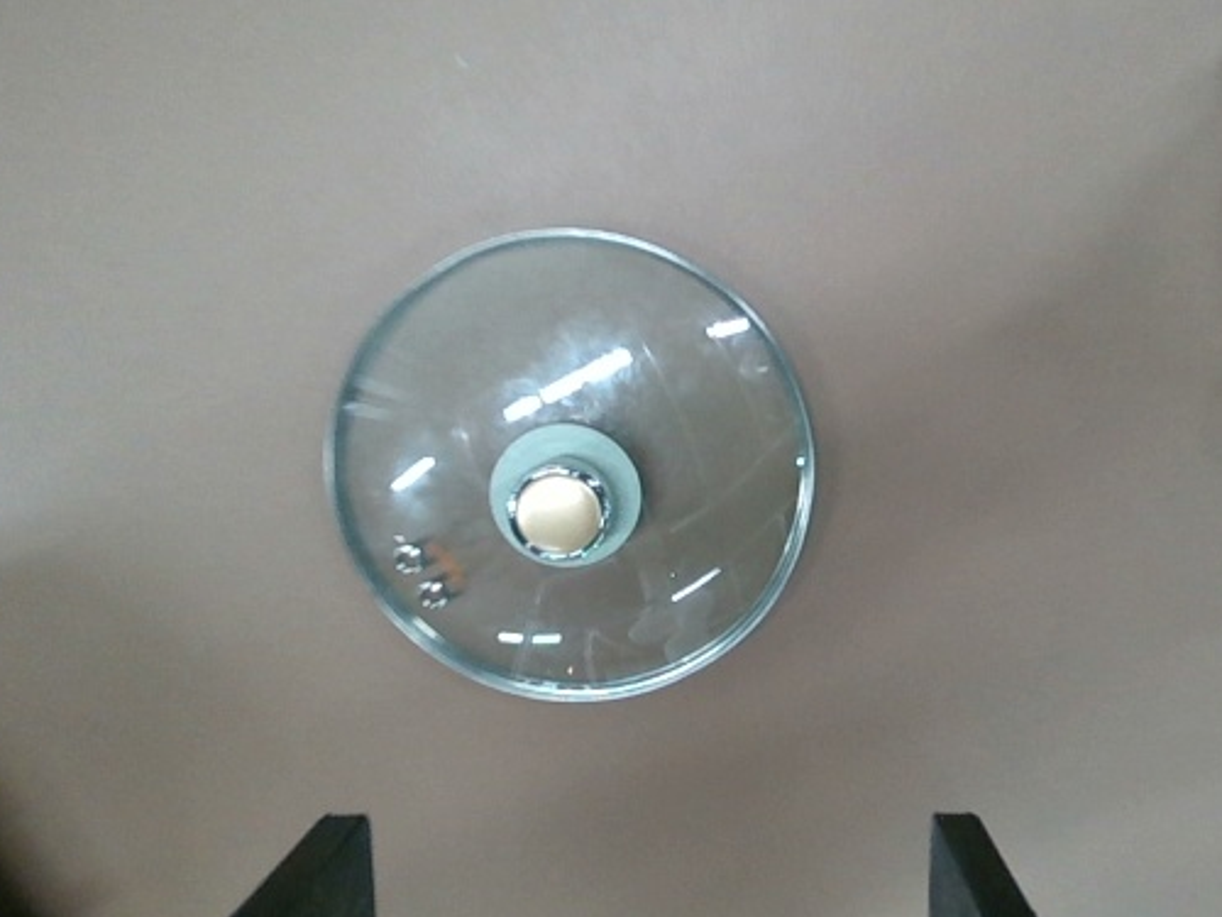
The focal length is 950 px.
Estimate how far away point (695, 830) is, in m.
0.531
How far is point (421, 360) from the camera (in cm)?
45.8
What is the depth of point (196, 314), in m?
0.449
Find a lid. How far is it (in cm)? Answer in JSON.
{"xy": [570, 460], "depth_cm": 43.9}
